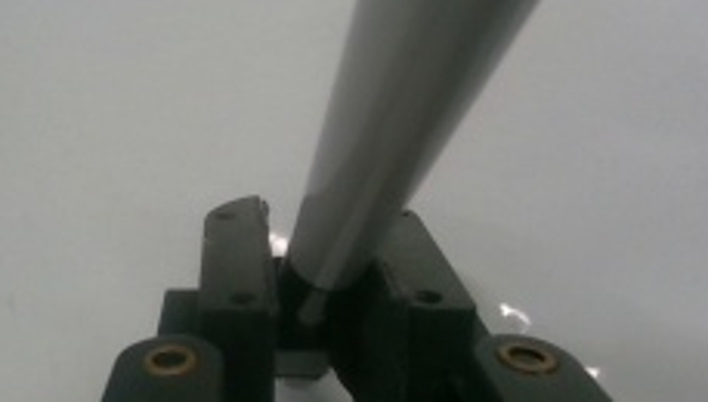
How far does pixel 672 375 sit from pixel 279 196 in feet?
0.36

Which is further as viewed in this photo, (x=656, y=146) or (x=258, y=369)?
(x=656, y=146)

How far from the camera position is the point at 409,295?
7.9 centimetres

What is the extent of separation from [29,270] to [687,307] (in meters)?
0.18

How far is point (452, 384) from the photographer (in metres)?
0.08

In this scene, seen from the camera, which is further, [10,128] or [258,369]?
[10,128]

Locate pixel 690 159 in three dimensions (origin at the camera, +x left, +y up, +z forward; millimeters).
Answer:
(-87, 11, 193)

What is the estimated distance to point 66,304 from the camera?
18.5 cm

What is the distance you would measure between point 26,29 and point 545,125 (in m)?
0.17

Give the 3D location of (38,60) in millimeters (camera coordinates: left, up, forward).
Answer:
(105, 47, 212)

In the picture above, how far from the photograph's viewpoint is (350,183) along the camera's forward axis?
7.0cm

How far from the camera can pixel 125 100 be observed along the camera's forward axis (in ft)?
0.67

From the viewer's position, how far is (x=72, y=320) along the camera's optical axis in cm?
18.4

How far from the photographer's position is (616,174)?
0.631 ft

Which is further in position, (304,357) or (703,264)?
(703,264)

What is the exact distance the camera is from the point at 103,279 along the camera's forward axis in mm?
187

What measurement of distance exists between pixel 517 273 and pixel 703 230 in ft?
0.15
